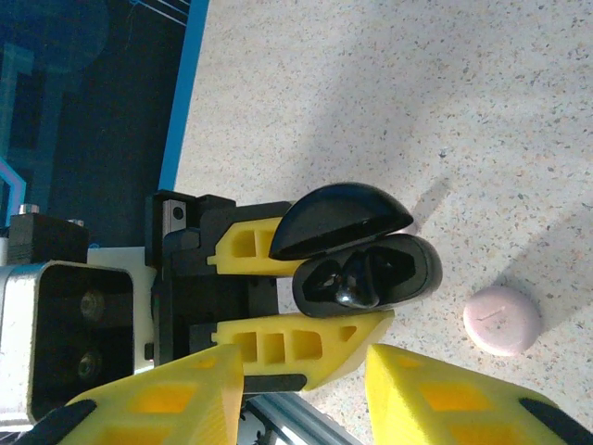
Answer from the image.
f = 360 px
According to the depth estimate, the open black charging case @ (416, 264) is 10 centimeters from the camera.
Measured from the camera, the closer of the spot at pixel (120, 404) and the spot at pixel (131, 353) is the spot at pixel (120, 404).
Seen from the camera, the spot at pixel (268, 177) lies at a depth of 47 centimeters.
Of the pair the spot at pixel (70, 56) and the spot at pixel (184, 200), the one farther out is the spot at pixel (70, 56).
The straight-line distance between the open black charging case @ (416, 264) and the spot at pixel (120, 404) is 8 centimeters.
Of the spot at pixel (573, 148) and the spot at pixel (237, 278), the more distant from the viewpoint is the spot at pixel (573, 148).
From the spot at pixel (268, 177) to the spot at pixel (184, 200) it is 30 centimeters.
